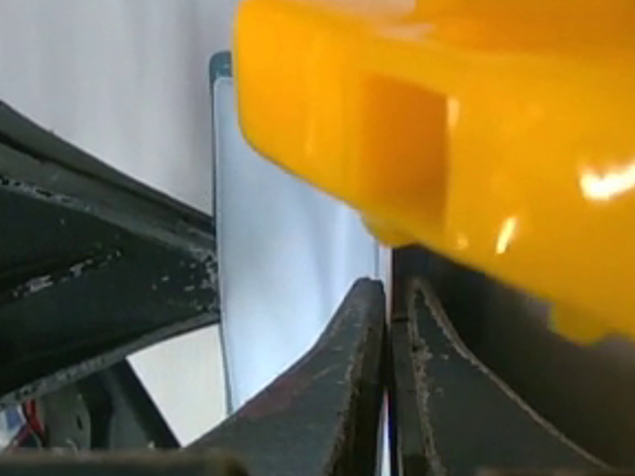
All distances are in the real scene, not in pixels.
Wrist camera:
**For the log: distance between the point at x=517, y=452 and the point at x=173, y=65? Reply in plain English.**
Roughly 19.7 cm.

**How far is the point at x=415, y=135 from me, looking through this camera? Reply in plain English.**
Roughly 6.2 cm from the viewpoint.

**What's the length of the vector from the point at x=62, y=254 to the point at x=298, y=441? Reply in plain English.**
Looks like 12.9 cm.

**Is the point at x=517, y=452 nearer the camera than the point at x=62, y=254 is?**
Yes

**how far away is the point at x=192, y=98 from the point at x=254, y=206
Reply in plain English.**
About 6.1 cm.

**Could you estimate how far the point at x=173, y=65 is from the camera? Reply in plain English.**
That's 25.1 cm.

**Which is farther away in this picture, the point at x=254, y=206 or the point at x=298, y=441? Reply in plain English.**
The point at x=254, y=206, I'd say.

